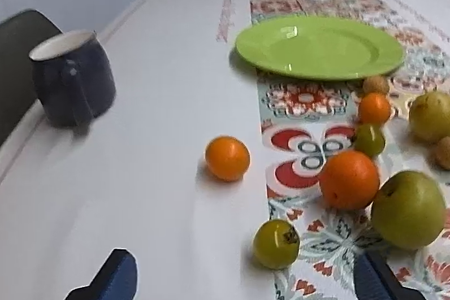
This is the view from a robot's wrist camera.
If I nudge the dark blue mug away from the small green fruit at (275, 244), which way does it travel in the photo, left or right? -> Left.
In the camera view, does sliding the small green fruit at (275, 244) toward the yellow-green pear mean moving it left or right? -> Right.
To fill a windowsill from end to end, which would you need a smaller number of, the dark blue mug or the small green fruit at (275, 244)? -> The dark blue mug.
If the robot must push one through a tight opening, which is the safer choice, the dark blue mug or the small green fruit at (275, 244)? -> The small green fruit.
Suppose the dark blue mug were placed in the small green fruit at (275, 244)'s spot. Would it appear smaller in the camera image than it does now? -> No.
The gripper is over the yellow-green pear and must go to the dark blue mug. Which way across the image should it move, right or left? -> Left.
